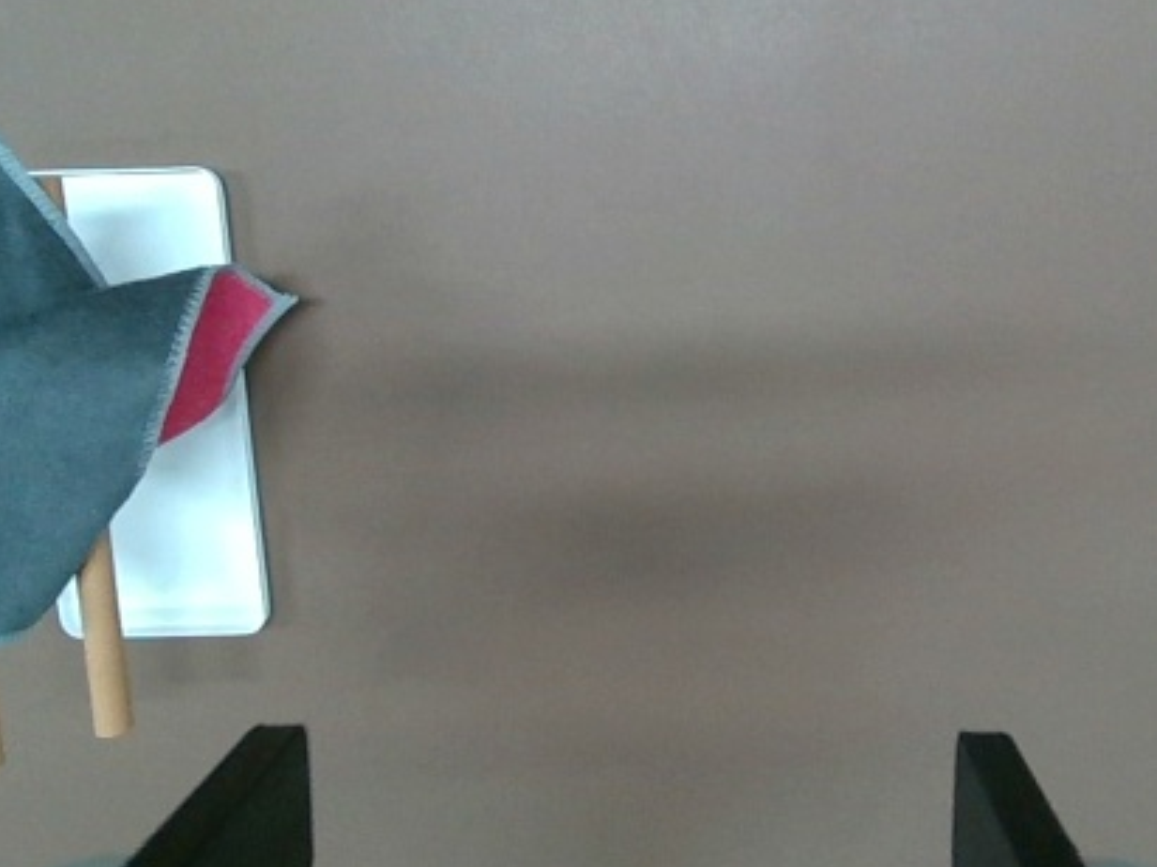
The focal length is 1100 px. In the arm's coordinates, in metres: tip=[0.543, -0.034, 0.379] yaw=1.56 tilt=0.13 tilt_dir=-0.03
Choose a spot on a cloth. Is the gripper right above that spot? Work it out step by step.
Cloth: at (26, 389)
Going straight down, the gripper lands at: (687, 295)
Error right in the image: about -0.244 m
Error up in the image: about -0.005 m
Image right, in the arm's axes = (cos(yaw), sin(yaw)) = (cos(1.56), sin(1.56)) = (0.011, 1.000)
Image up, in the arm's axes = (-sin(yaw), cos(yaw)) = (-1.000, 0.011)
Move = error right * image right + error up * image up = -0.244 * (0.011, 1.000) + (-0.005) * (-1.000, 0.011) = (0.002, -0.244) m
New position = tip + move = (0.543, -0.034) + (0.002, -0.244) = (0.545, -0.278) m
Length of the move = sqrt(0.002^2 + (-0.244)^2) = 0.244 m
Lined up (within 0.02 m)? 0.244 >= 0.02, so no
